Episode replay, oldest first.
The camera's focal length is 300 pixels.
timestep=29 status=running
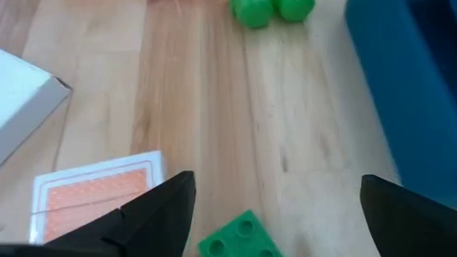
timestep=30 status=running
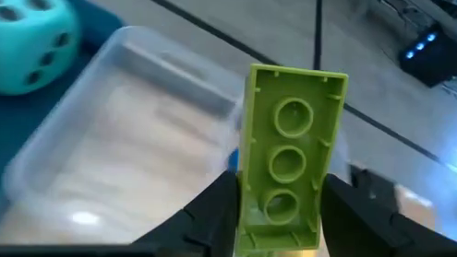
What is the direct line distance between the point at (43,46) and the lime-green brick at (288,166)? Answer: 0.263 m
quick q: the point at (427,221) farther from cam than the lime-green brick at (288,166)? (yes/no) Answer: yes
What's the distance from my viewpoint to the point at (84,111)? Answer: 0.322 m
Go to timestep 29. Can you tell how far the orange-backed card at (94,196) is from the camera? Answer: 0.160 m
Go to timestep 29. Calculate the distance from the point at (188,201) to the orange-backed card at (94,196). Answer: 0.082 m
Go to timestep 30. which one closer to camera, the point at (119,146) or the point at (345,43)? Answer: the point at (119,146)
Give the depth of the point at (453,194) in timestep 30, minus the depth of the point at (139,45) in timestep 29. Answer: 1.922 m
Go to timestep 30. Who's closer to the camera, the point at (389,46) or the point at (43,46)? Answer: the point at (43,46)
